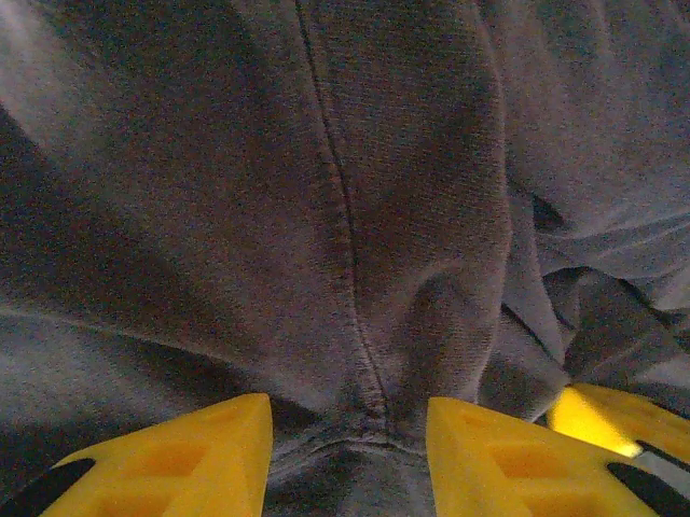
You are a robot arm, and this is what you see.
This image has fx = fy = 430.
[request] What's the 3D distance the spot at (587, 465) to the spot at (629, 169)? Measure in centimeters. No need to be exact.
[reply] 8
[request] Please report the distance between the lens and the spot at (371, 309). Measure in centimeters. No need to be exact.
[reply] 9
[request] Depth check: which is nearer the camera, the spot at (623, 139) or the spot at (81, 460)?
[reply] spot at (81, 460)
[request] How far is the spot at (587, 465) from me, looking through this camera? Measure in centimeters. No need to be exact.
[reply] 6
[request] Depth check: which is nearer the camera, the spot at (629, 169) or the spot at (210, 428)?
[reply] spot at (210, 428)
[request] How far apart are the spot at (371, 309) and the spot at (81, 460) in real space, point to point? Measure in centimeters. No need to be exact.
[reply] 6
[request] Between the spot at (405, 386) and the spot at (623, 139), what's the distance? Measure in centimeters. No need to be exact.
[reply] 9
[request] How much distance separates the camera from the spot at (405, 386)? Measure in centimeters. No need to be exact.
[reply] 10
